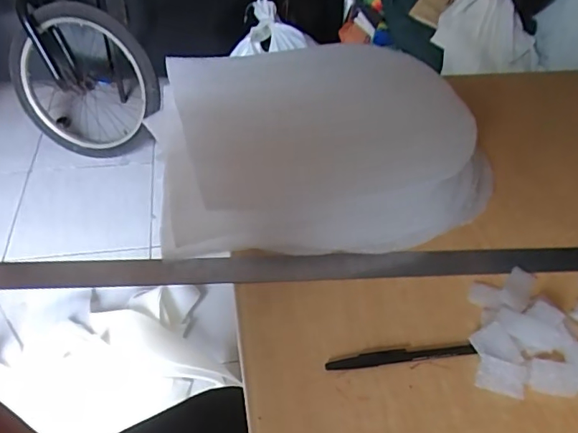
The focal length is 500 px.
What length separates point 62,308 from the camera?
133.3 cm

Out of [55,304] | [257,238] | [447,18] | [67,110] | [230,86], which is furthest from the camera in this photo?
[67,110]

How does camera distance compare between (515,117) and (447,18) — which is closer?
(515,117)

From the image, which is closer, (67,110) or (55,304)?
(55,304)

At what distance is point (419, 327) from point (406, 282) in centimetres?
4.9

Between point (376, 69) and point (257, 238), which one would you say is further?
point (376, 69)

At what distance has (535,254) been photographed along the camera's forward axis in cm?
47.6

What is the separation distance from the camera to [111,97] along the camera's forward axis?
1.612m

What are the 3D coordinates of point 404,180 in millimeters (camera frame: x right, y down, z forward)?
(107, -33, 462)

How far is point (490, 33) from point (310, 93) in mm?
827

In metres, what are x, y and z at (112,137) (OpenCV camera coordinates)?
(-0.614, -0.275, 1.741)

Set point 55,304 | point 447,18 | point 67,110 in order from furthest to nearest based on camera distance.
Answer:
1. point 67,110
2. point 55,304
3. point 447,18

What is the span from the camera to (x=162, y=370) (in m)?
1.112

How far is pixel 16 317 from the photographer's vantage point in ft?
4.366

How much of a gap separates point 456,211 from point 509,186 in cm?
9.7

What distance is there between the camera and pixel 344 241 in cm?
46.0

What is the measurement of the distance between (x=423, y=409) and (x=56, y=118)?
67.39 inches

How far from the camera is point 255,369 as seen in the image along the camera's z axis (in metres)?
0.385

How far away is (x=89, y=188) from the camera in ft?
5.416

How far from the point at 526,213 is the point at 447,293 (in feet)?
0.473

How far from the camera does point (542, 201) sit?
53.1 centimetres

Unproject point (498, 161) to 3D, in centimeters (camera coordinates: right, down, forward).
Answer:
(23.8, -6.2, 56.9)

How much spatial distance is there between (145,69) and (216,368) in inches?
35.99
